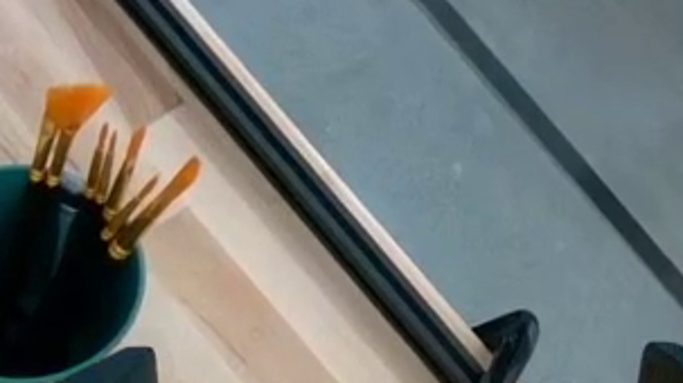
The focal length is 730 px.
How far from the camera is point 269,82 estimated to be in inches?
61.31

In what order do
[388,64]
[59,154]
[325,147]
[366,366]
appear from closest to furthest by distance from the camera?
[59,154] → [366,366] → [325,147] → [388,64]

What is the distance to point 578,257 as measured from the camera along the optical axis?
1688 millimetres

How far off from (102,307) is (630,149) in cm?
181.4

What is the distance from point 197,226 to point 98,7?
0.509 feet

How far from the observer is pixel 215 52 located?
47.9 centimetres

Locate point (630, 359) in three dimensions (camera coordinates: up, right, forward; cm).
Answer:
(-38.1, 65.5, 162.9)

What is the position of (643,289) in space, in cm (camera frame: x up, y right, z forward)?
(-23.4, 72.0, 172.7)

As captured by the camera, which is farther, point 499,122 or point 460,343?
point 499,122

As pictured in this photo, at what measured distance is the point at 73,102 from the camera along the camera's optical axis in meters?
0.266

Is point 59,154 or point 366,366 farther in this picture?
point 366,366

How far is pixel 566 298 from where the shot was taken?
1.629m

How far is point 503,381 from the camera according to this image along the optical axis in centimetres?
44.2

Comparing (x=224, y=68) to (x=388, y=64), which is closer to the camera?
(x=224, y=68)

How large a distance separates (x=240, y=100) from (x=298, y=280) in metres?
0.120

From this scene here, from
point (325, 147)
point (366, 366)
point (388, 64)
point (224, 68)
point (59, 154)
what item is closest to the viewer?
point (59, 154)

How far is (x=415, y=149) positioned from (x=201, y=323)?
1.252m

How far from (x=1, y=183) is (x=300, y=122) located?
126.5cm

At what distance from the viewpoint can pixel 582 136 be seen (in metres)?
1.856

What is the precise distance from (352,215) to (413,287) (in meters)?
0.060

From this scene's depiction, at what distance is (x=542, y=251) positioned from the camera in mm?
1655

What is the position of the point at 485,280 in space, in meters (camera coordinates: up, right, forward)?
(-0.192, 0.309, 1.563)

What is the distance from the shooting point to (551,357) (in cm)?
154.8
